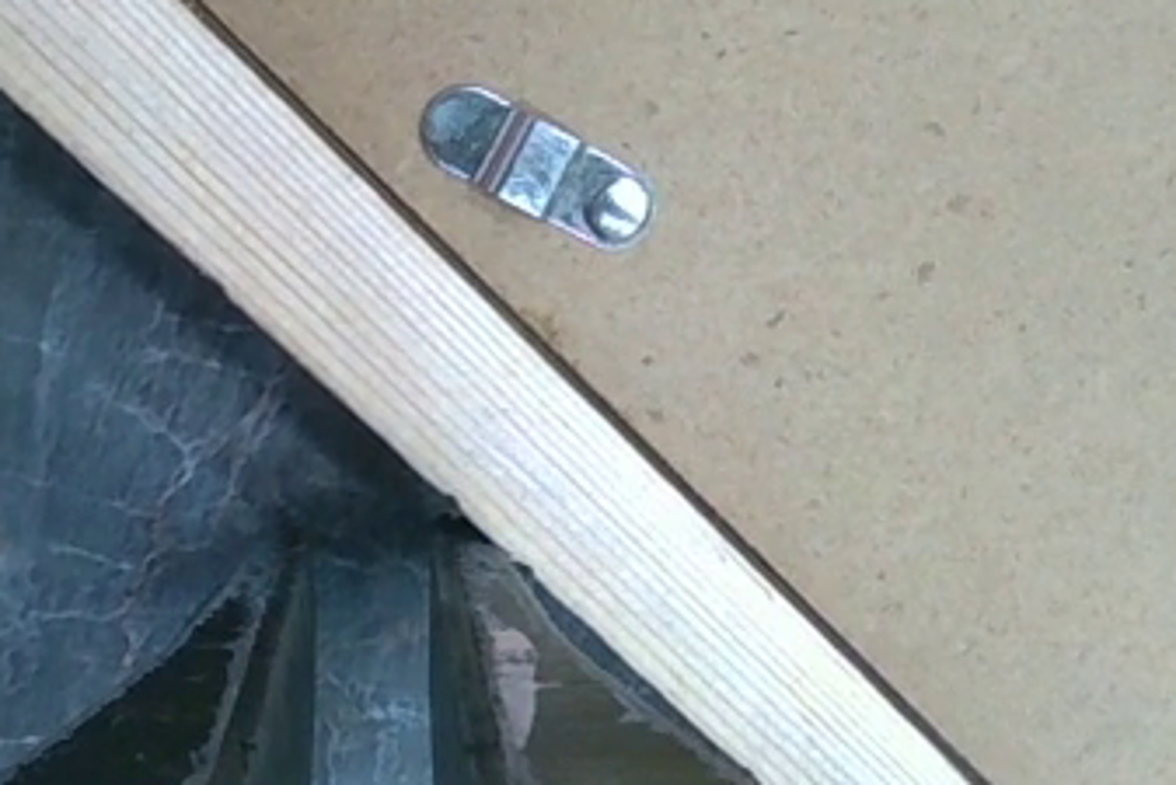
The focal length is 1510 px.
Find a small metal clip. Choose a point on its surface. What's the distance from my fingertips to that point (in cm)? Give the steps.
Where the fingertips would meet: at (367, 553), depth ≈ 14.9 cm
Small metal clip: at (500, 148), depth ≈ 14.2 cm
Ahead = object depth − fingertip depth = 14.2 − 14.9 = -0.7 cm
Right of the fingertips ≈ 1.3 cm
Down from the fingertips ≈ -3.9 cm
Total distance = √(ahead² + right² + down²) = √((-0.7)² + 1.3² + (-3.9)²) = 4.2 cm
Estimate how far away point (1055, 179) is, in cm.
15.1
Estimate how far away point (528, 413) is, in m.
0.149
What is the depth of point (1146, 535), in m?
0.166
